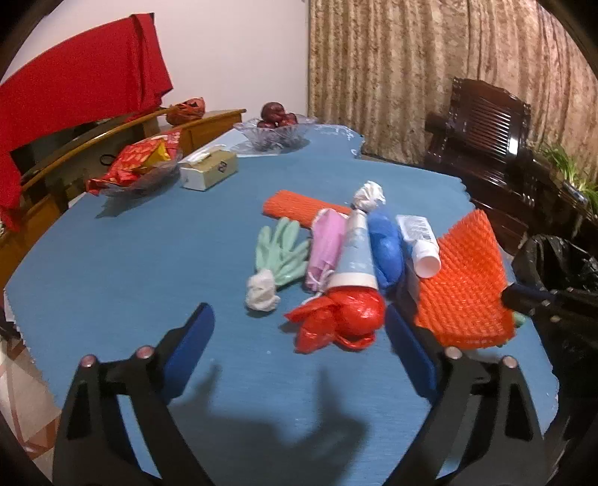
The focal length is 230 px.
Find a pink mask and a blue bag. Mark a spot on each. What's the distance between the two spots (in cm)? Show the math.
Pink mask: at (327, 247), depth ~ 23.9 cm
Blue bag: at (385, 247), depth ~ 22.0 cm
Offset in the image plane ~ 5.7 cm
Depth offset = 23.9 - 22.0 = 1.9 cm
Distance = sqrt(offset in the image plane**2 + depth offset**2) = sqrt(5.7**2 + 1.9**2) = 6.0 cm
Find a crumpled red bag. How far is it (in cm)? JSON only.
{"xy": [340, 318], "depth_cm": 19.2}
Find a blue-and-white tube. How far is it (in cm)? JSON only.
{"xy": [355, 254], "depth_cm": 21.1}
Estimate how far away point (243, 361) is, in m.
0.191
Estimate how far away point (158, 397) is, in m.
0.048
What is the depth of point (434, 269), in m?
0.192
